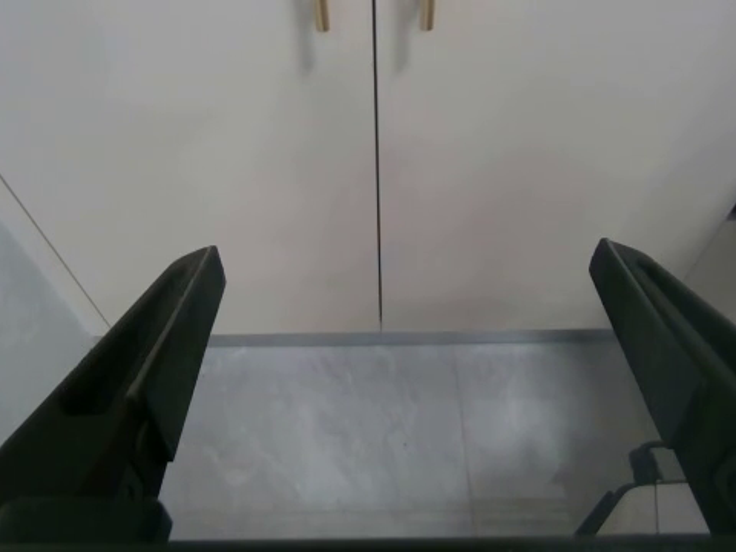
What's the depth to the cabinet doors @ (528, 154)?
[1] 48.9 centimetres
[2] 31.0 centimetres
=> 1
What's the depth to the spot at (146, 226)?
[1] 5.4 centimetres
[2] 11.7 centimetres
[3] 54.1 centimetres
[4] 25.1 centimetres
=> 3
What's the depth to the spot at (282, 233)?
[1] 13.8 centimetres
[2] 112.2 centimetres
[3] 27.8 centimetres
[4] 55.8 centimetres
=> 4
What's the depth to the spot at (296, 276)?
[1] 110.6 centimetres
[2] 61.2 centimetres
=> 2
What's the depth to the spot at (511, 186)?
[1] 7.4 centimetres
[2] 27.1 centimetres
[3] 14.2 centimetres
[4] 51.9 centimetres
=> 4
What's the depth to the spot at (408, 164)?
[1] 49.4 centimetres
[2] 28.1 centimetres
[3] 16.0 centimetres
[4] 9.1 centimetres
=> 1
